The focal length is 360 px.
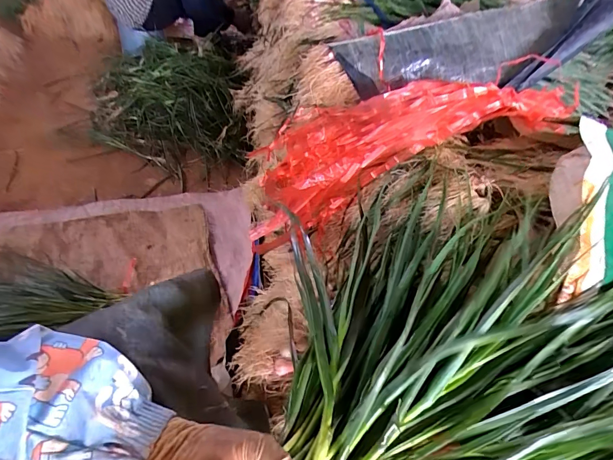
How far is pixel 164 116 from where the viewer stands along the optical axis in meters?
1.21

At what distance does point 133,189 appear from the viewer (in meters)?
1.12

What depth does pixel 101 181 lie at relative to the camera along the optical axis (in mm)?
1119

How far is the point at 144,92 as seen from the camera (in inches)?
46.52

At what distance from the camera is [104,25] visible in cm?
130.8

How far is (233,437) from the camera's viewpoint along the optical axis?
265 millimetres

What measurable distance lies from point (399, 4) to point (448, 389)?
589 millimetres

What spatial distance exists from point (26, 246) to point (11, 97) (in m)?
0.73

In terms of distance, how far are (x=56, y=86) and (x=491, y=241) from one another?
4.923 feet

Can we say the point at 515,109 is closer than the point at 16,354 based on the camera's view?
No

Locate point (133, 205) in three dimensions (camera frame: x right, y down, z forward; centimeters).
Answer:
(-48.0, -6.7, 101.1)

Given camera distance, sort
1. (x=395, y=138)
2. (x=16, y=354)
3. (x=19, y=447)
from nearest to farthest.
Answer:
(x=19, y=447), (x=16, y=354), (x=395, y=138)

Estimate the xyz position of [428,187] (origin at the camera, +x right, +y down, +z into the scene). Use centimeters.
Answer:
(16.7, -5.9, 50.0)

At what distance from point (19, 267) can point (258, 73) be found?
917 millimetres

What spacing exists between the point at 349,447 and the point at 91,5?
155.6 cm

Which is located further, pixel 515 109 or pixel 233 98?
pixel 233 98

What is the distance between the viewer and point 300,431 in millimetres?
286

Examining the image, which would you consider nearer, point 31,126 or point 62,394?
point 62,394

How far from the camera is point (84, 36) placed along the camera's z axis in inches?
54.87

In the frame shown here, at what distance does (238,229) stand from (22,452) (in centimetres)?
77.4

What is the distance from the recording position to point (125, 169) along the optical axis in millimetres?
1131

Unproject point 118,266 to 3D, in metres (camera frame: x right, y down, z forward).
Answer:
(-0.447, 0.086, 0.869)

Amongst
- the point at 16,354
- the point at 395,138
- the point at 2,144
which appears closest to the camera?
the point at 16,354
